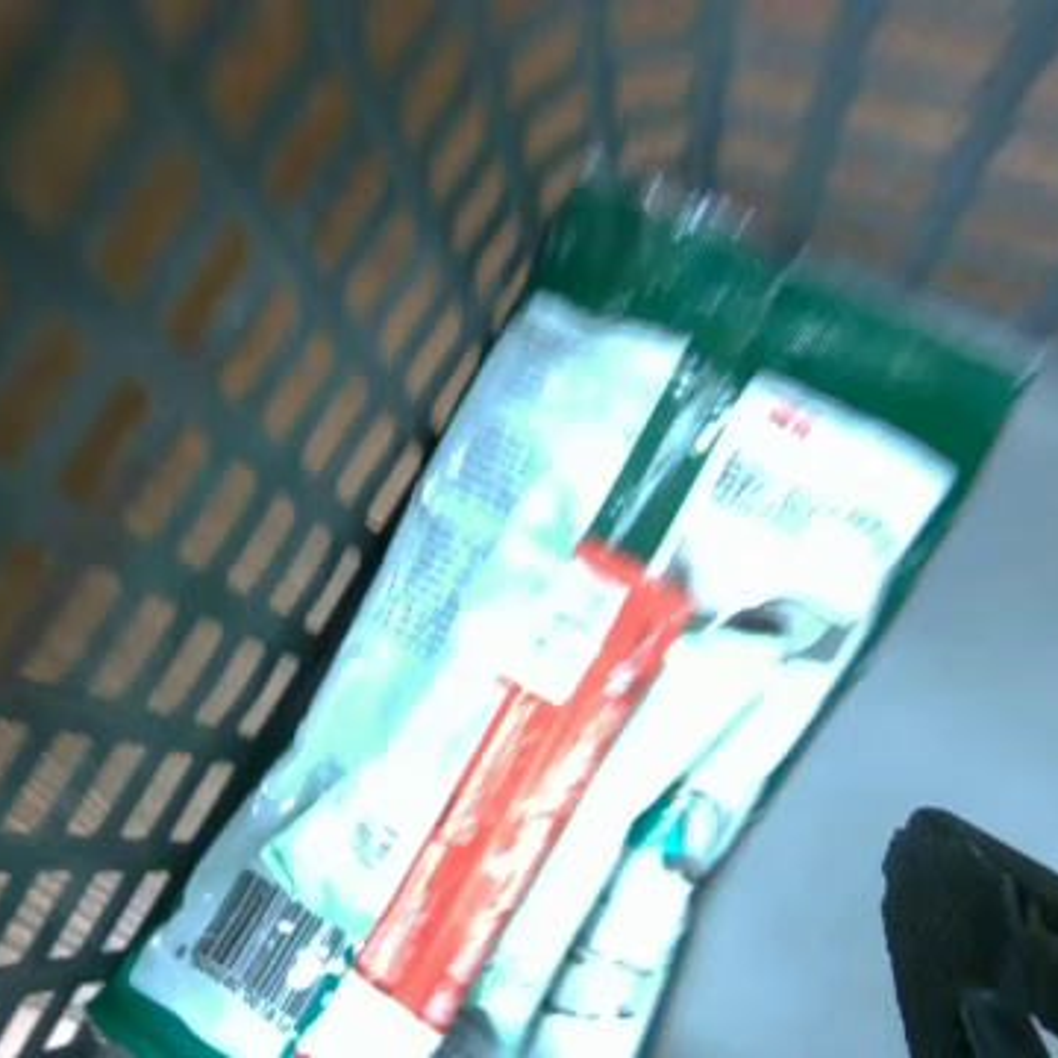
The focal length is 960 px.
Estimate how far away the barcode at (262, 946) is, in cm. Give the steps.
True size ≈ 3.4 cm
Edges: (215, 915), (318, 983)
Size in pixels = √((318 - 215)² + (983 - 915)²) = 123 px
Depth = focal length · true size / size in pixels = 960 · 3.4 / 123 = 26.5 cm
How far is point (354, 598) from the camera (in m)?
0.291
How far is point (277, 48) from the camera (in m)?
0.163
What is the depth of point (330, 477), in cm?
25.0
